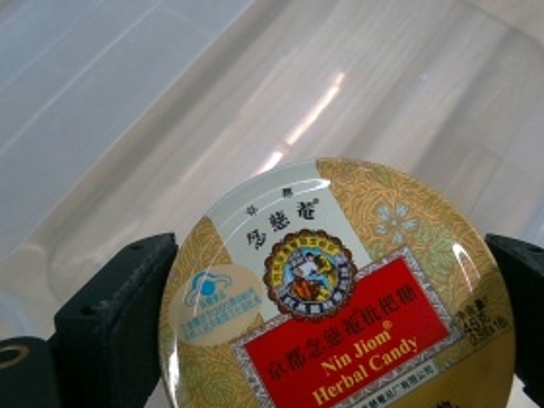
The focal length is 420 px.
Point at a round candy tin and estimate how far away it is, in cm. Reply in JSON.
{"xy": [339, 327], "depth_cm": 7.7}
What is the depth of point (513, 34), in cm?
28.1
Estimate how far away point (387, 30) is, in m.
0.278
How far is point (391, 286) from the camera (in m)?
0.079
